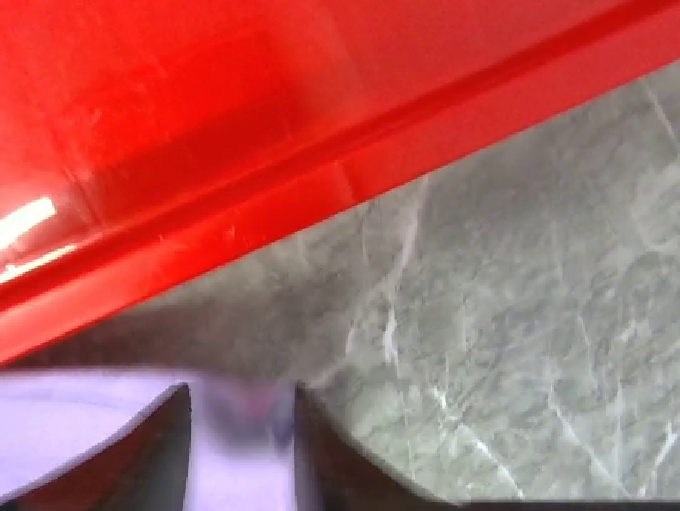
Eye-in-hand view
Looking down the gripper's axis, the fingertips are behind the red tray seen at (65, 146) by 11 centimetres.
The arm's lateral step to align the jaws with the red tray seen at (65, 146) is 7 centimetres to the left.
